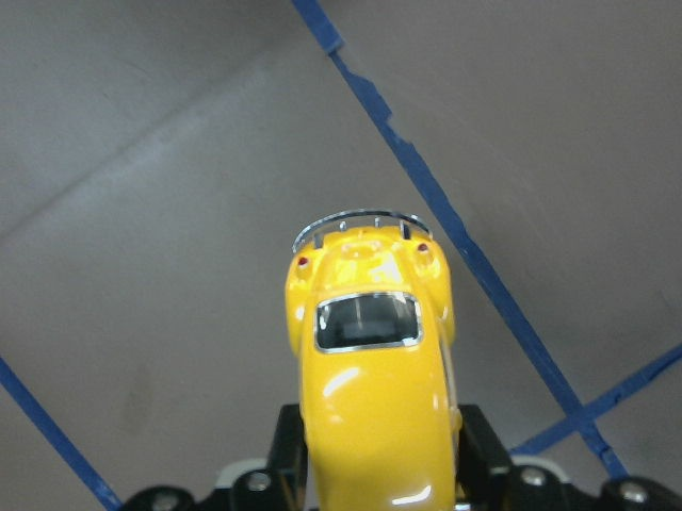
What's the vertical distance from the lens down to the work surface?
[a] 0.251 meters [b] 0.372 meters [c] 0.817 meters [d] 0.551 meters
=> a
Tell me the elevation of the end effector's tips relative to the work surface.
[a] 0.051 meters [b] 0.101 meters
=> b
